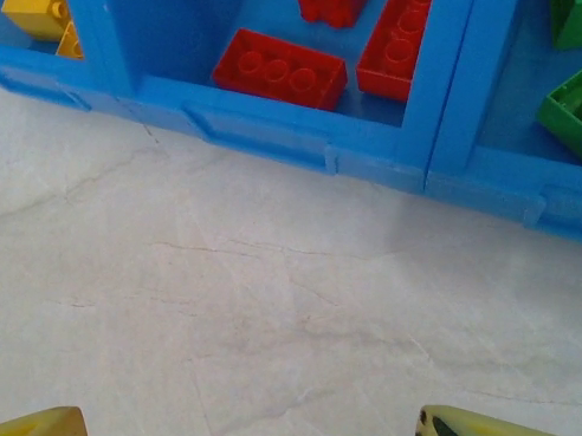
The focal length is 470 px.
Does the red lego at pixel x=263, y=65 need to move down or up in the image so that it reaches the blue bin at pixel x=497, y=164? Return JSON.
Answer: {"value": "down"}
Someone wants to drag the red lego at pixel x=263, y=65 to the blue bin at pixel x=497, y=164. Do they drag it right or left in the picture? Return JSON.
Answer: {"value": "right"}
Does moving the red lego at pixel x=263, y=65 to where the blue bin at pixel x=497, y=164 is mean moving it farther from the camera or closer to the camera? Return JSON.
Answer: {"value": "closer"}
